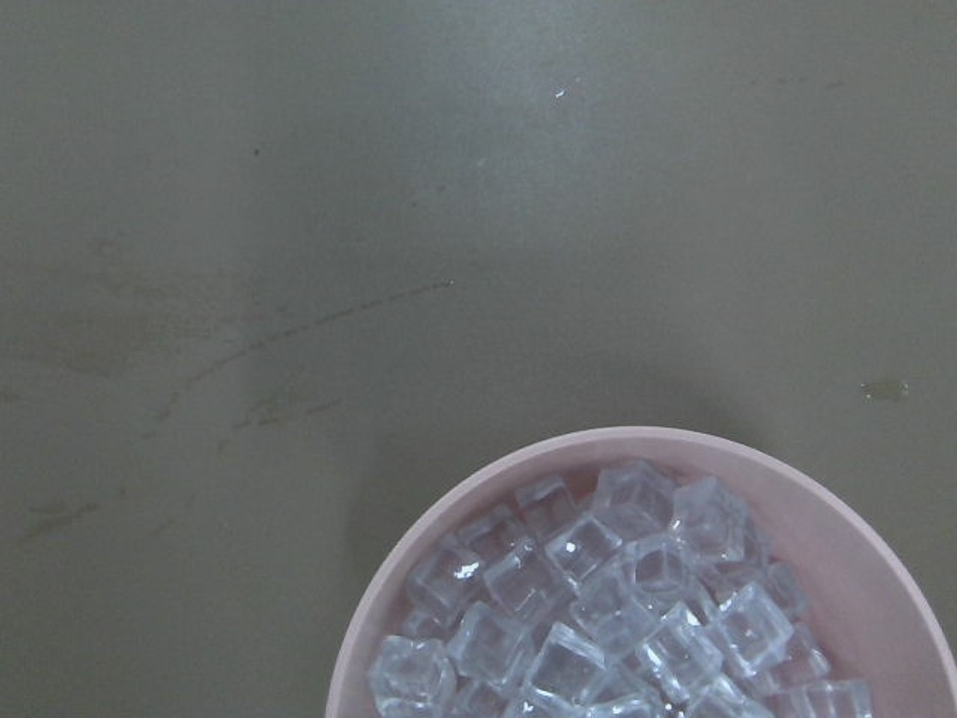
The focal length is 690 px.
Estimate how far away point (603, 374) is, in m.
0.327
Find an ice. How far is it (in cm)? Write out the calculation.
Pixel: (489, 649)
Edge pixels: (458, 631), (525, 667)
Span in the image = sqrt((525 - 458)**2 + (667 - 631)**2) = 76 px
Physical span ~ 2.7 cm
Depth = focal length * physical span / span in the image = 690 * 2.7 / 76 = 24.5 cm
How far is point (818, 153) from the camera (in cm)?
34.3
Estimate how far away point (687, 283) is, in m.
0.334
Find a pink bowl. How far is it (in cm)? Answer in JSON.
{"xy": [872, 620], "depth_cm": 23.9}
